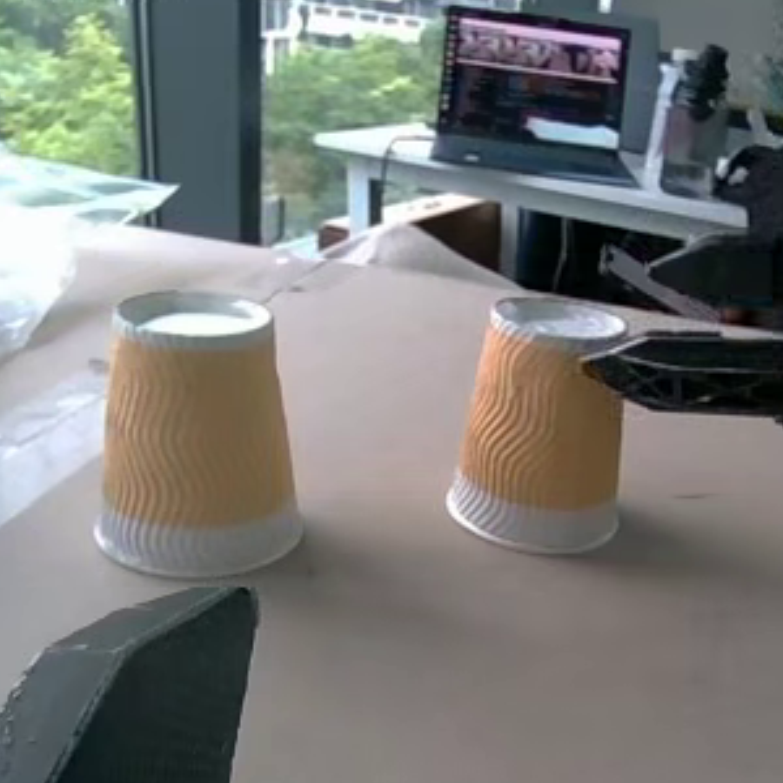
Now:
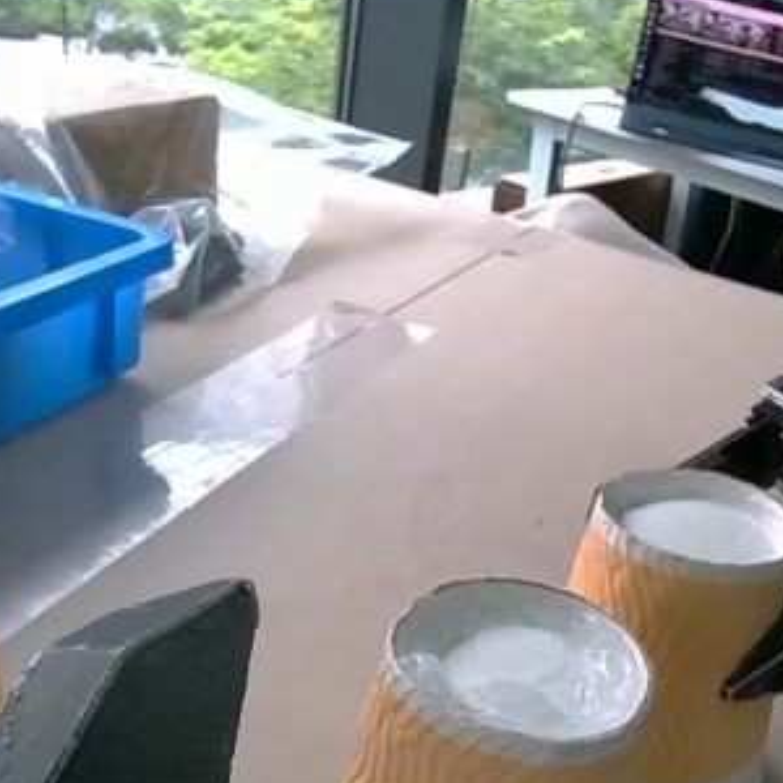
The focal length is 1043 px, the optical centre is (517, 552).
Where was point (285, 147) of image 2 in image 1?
[39, 204]
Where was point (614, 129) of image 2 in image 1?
[426, 160]
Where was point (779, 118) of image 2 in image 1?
[589, 135]
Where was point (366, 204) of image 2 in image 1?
[135, 255]
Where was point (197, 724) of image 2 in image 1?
on the gripper
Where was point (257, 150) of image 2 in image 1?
[2, 209]
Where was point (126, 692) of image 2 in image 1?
on the gripper
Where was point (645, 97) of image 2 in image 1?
[455, 127]
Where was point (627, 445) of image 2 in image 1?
[412, 472]
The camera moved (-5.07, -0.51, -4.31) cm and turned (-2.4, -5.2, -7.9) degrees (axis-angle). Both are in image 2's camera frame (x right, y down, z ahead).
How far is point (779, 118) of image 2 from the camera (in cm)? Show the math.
In image 1: (589, 135)
Lens distortion: small
Corrected for the turn = (589, 135) rotated by (2.4, 5.2, 7.9) degrees = (749, 99)
Disparity in x = 749 - 779 = -30 px
Pixels from centre = 749 - 517 = 232 px
Depth = (focal length * move right - pixels from centre * move ahead) / disparity = (1043 * (-5.07) - 232 * (-4.31)) / (-30) = (-5288.01 - (-999.92)) / (-30) = -4288.09 / (-30) = 142.9 cm
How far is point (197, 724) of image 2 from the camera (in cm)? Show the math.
In image 1: it moves with the camera, so can't triangulate
Depth by eye ≈ 8.4 cm
